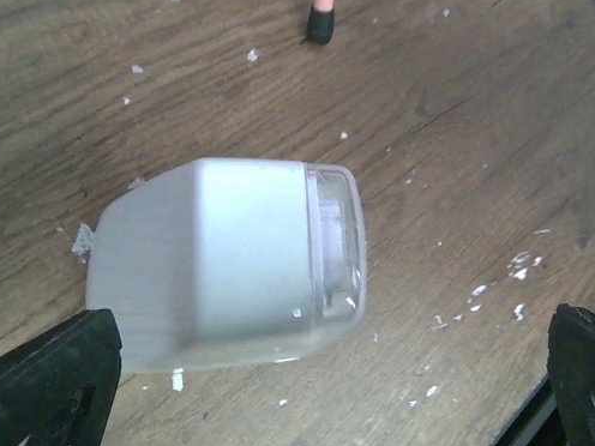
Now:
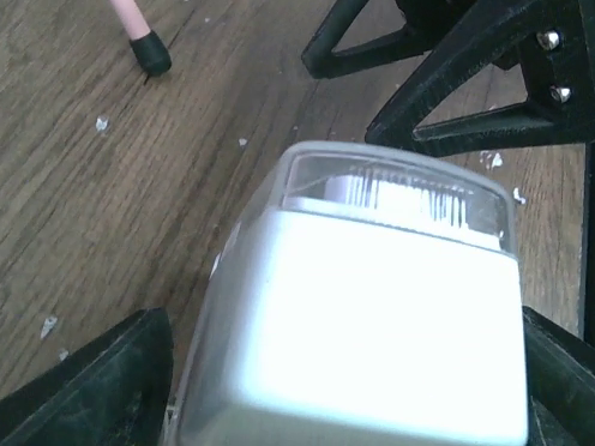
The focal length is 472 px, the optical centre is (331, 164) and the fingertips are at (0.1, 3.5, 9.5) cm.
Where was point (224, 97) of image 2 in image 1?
[351, 92]
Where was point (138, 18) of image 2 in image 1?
out of view
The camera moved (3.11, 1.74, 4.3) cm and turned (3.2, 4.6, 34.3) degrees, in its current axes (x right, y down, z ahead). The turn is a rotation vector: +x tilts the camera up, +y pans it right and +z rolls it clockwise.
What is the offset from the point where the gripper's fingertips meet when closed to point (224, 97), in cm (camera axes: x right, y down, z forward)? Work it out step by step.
In image 1: (351, 92)
Lens distortion: small
With the camera's turn undone = (351, 92) rotated by (-3.2, -4.6, -34.3) degrees = (279, 129)
Shift in x = 279 - 224 = 55 px
Pixels from centre = 279 - 331 = -52 px
Depth = (focal length · move right - pixels from centre · move ahead) / shift = (472 · 3.11 - (-52) · 4.3) / 55 = (1467.92 - (-223.6)) / 55 = 1691.52 / 55 = 30.8 cm
Right of the camera = (x - centre x) · depth / focal length = (224 - 331) · 30.8 / 472 = -7.0 cm
Down from the camera = (y - centre y) · depth / focal length = (97 - 164) · 30.8 / 472 = -4.4 cm
From the fingertips = (right, down, depth) - fingertips = (-7.0, -4.4, 30.8) - (0.1, 3.5, 9.5) = (-7.1, -7.9, 21.3) cm
Between the fingers? no
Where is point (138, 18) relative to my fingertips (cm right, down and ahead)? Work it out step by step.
In image 1: out of view, so can't triangulate
Estimated depth ≈ 28.2 cm
Right of the camera = (x - centre x) · depth / focal length = (138 - 331) · 28.2 / 472 = -11.5 cm
Down from the camera = (y - centre y) · depth / focal length = (18 - 164) · 28.2 / 472 = -8.7 cm
From the fingertips = (right, down, depth) - fingertips = (-11.5, -8.7, 28.2) - (0.1, 3.5, 9.5) = (-11.6, -12.2, 18.7) cm
Between the fingers? no
